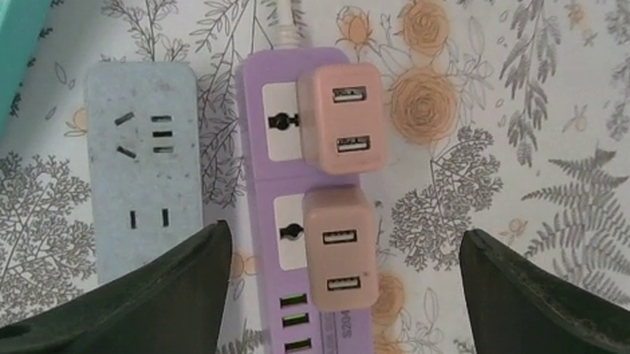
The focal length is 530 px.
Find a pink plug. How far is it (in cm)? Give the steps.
Location: (341, 98)
Opposite edges: (338, 64), (346, 173)
Apparent size = √((346 − 338)² + (173 − 64)²) = 109 px
Physical size ≈ 3.9 cm
Depth = focal length × physical size / apparent size = 530 × 3.9 / 109 = 19.0 cm
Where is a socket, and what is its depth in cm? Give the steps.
Location: (141, 105)
Opposite edges: (92, 173), (200, 168)
Apparent size = √((200 − 92)² + (173 − 168)²) = 108 px
Physical size ≈ 4.3 cm
Depth = focal length × physical size / apparent size = 530 × 4.3 / 108 = 21.1 cm
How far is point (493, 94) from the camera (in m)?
0.296
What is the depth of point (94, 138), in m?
0.211
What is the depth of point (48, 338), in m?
0.070
